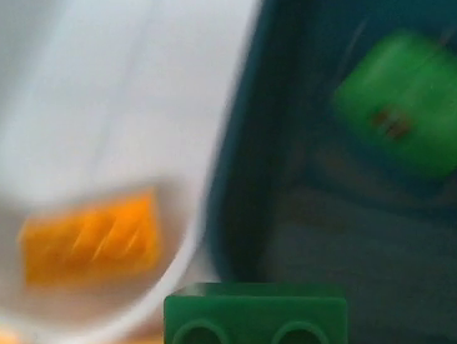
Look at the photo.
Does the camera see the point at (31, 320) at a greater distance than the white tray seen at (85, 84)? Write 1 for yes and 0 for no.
0

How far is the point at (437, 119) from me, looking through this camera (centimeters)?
20.0

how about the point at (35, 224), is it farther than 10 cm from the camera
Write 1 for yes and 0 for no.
1

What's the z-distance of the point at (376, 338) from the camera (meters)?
0.206

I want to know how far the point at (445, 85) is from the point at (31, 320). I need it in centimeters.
18.9

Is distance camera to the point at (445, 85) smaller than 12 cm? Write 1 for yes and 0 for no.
0

